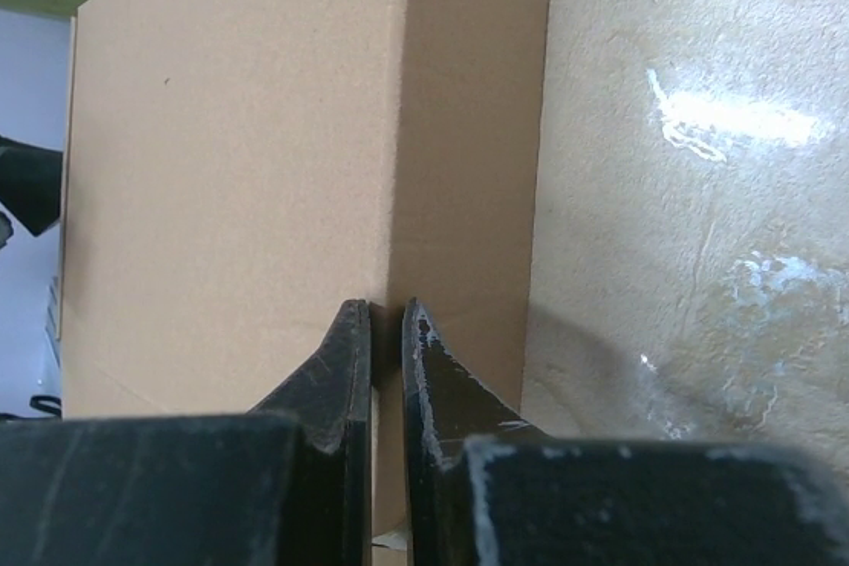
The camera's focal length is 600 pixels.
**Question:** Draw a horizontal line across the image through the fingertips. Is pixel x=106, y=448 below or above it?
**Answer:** below

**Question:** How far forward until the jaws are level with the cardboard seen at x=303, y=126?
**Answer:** 1.8 inches

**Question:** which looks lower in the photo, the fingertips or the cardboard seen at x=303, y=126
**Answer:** the fingertips

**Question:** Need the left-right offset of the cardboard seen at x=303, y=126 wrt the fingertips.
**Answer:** left 0.9 inches

